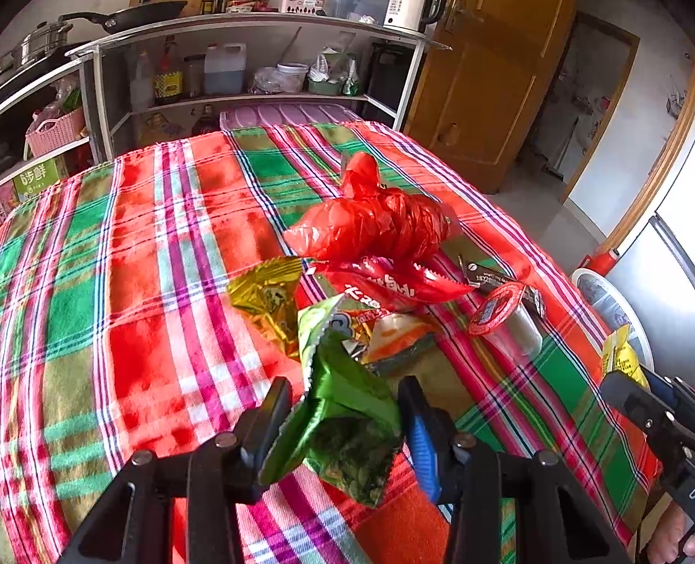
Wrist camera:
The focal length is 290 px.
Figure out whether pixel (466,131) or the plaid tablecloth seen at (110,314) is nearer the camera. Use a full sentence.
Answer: Between the plaid tablecloth seen at (110,314) and pixel (466,131), the one more in the foreground is the plaid tablecloth seen at (110,314).
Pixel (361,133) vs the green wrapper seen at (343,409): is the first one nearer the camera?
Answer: no
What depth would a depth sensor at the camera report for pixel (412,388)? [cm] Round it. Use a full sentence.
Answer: Pixel (412,388) has a depth from the camera of 10 centimetres.
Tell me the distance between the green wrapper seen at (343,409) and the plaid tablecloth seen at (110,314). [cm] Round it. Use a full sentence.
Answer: The 3D distance between the green wrapper seen at (343,409) and the plaid tablecloth seen at (110,314) comes to 15 centimetres.
